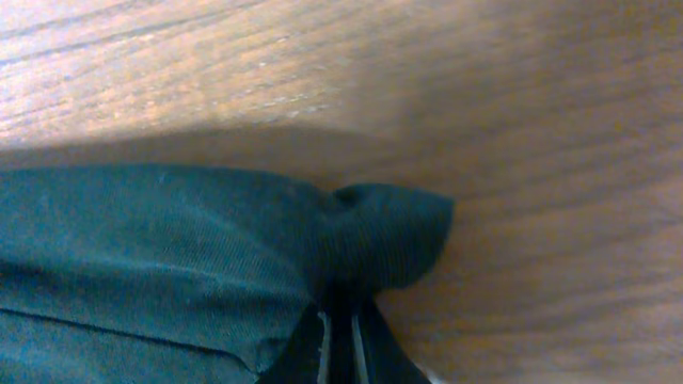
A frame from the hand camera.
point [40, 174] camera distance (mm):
129
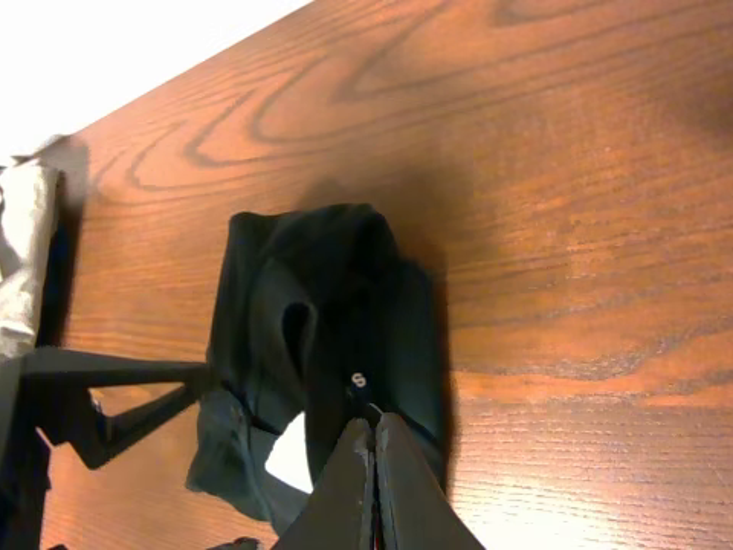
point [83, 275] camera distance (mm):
609
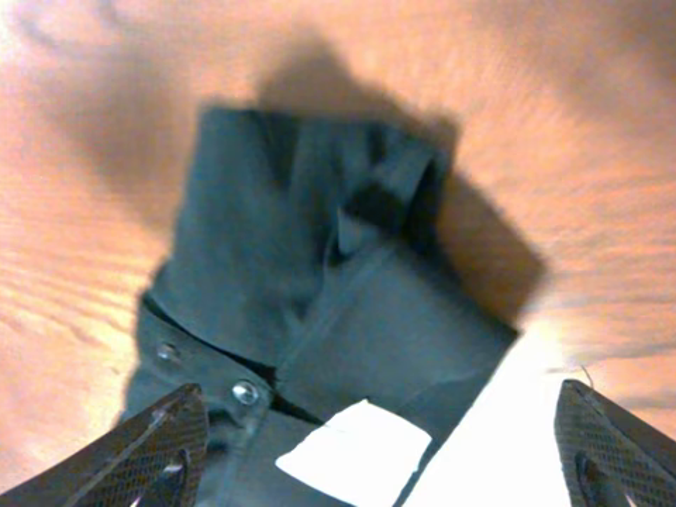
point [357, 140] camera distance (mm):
226
